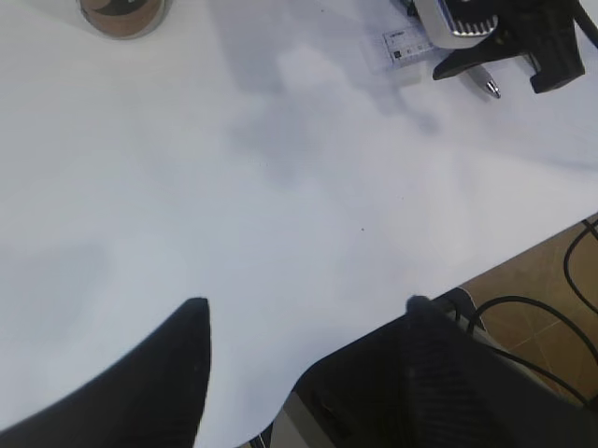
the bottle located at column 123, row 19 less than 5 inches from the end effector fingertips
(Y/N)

N

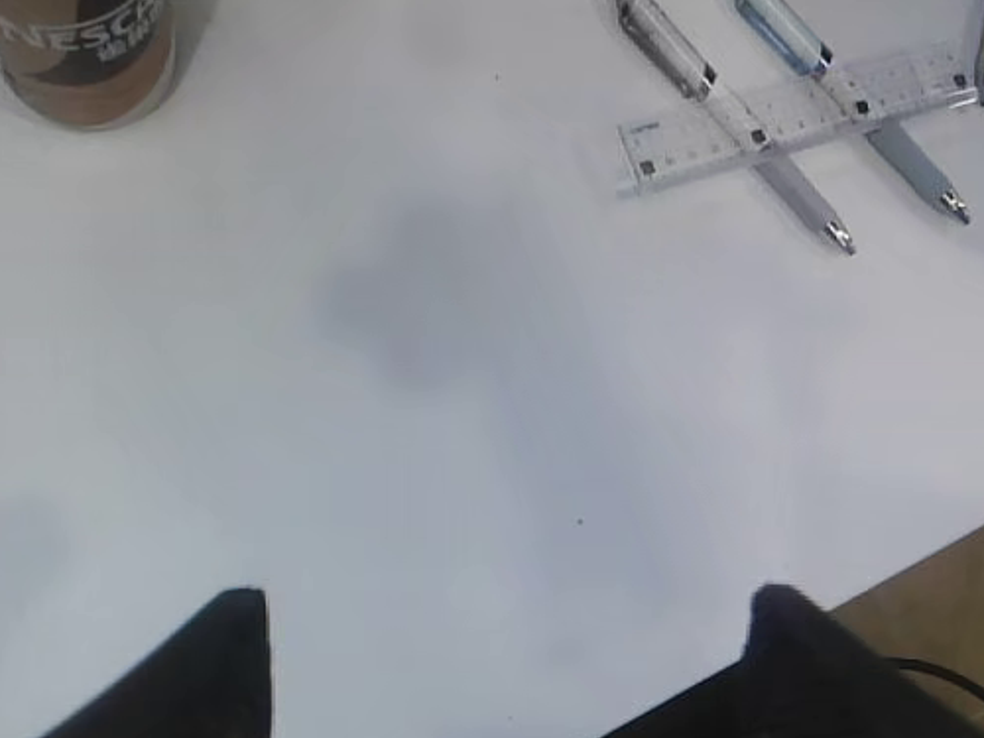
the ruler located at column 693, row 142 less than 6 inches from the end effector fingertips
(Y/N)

N

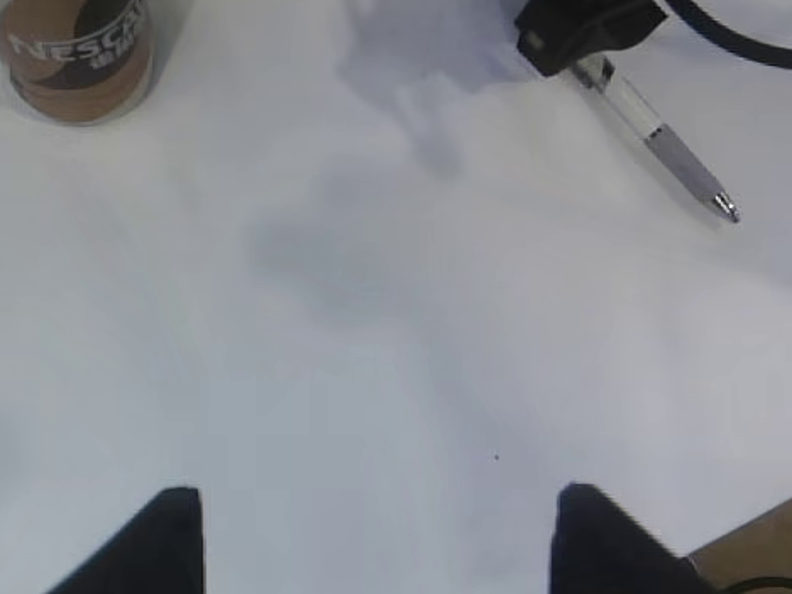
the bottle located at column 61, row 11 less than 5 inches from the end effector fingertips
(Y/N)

N

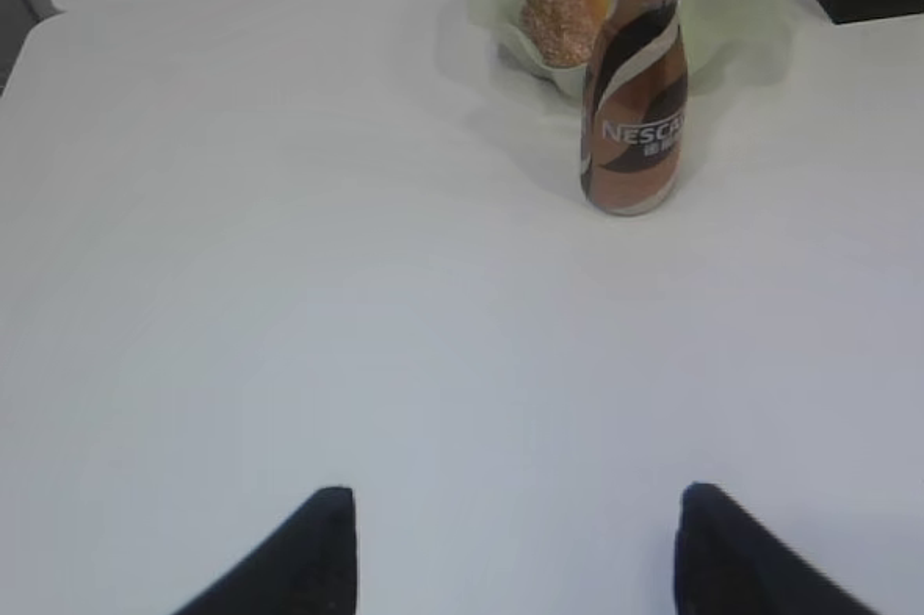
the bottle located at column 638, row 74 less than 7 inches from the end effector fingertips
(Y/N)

N

